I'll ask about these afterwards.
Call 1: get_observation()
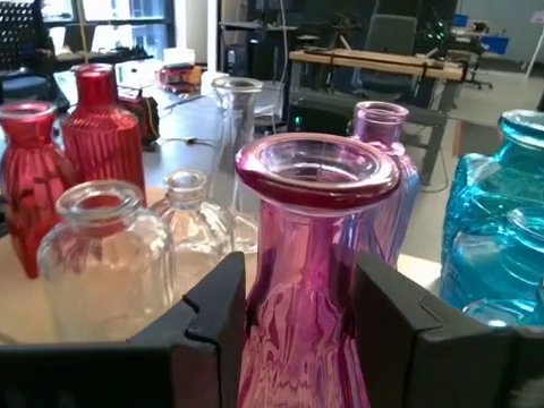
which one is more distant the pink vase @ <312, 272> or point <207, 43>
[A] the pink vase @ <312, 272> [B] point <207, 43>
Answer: [B]
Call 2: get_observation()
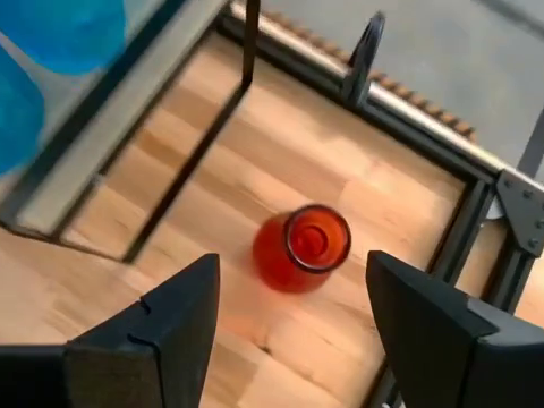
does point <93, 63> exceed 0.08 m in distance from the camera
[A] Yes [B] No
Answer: [A]
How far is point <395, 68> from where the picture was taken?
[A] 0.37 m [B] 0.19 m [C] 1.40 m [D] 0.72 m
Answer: [C]
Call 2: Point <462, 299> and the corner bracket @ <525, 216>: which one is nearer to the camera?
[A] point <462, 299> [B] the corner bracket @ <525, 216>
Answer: [A]
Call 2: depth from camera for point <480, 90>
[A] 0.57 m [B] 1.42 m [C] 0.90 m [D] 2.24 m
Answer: [B]
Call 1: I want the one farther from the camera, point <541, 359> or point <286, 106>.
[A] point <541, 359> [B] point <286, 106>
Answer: [B]
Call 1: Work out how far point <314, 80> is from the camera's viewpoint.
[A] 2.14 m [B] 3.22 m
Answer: [B]
